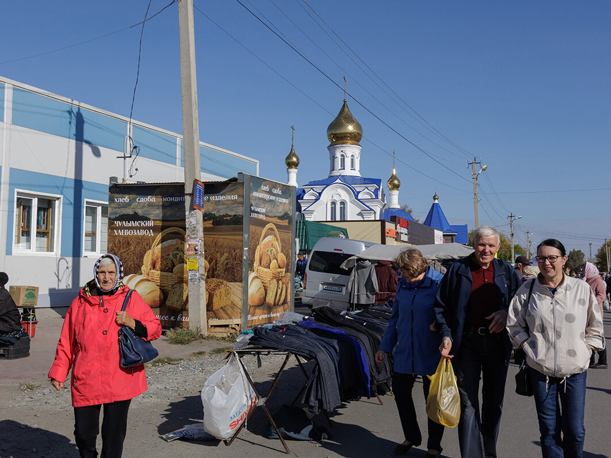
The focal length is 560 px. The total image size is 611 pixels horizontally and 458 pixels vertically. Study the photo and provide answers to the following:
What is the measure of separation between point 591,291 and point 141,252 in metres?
9.67

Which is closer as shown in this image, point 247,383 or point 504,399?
point 247,383

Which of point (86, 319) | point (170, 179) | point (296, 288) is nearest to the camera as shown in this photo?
point (86, 319)

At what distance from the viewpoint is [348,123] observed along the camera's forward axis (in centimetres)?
5756

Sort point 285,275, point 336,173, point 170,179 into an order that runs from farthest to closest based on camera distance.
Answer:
point 336,173 > point 170,179 > point 285,275

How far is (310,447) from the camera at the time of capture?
5212mm

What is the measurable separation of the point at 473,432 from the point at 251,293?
7.84 metres

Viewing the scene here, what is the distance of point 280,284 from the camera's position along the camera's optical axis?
1293cm

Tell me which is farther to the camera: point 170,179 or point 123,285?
point 170,179

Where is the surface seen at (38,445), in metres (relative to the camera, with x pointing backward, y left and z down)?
(-5.11, 2.46, 1.99)

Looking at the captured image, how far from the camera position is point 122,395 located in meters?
3.93

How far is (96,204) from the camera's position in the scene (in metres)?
15.8

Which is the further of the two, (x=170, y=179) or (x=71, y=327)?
(x=170, y=179)

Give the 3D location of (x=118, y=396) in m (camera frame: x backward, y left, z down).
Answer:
(-3.92, 1.32, 1.18)

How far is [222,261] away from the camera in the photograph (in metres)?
11.6

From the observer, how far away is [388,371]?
6.42 meters

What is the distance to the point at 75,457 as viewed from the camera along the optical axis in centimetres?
483

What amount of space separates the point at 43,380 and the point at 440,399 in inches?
226

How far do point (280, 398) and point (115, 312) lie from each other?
343 centimetres

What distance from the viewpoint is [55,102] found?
14.5m

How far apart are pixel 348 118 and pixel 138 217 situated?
4782cm

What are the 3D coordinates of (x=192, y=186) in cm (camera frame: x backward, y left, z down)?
(-1093, 222, -83)

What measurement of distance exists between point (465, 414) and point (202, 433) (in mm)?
2527
